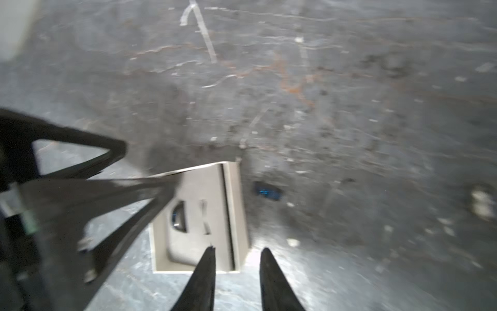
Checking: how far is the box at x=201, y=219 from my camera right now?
The box sits about 12.4 centimeters away.
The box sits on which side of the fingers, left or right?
Should be left.
